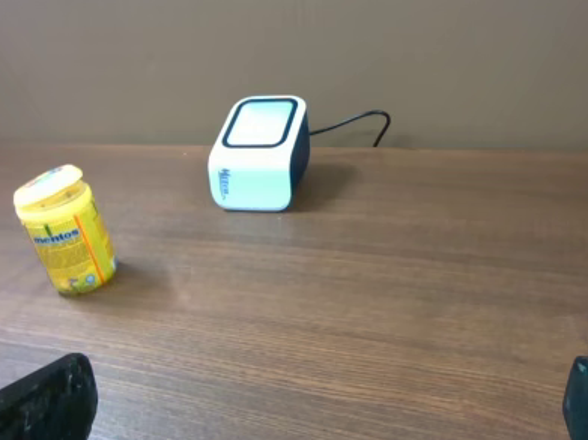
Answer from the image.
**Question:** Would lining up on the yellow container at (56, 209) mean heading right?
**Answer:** No

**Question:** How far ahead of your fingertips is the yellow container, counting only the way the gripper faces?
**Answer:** Approx. 0.270 metres

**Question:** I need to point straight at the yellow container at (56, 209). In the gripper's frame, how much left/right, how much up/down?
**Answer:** 0.218 metres left / 0.094 metres down

